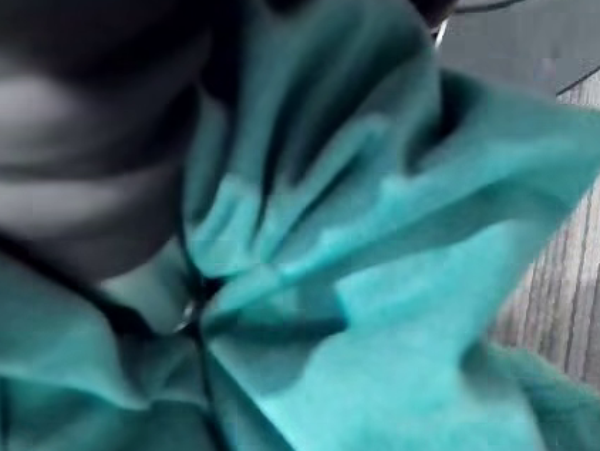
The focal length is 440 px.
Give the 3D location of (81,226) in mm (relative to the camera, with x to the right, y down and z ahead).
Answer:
(-33, 0, 67)

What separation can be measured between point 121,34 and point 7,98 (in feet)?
0.051

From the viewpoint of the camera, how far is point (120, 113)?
0.060 meters

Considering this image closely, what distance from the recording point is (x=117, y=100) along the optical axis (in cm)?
5.9

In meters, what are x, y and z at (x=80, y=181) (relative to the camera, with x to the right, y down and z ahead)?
(-0.032, -0.006, 0.064)

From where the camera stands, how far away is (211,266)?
73 millimetres

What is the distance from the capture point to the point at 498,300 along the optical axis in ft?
0.211

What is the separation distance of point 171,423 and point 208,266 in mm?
28

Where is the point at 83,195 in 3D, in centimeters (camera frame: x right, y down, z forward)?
(-3.2, -0.4, 6.5)

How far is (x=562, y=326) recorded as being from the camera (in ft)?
1.357

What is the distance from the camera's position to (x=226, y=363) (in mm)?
73

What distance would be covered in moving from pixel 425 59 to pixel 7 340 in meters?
0.078

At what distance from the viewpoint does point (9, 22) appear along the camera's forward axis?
4.9 centimetres

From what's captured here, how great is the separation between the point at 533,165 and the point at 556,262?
0.423 m

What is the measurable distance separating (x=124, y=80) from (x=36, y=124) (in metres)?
0.012

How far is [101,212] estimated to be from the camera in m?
0.066

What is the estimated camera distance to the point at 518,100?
0.227 feet
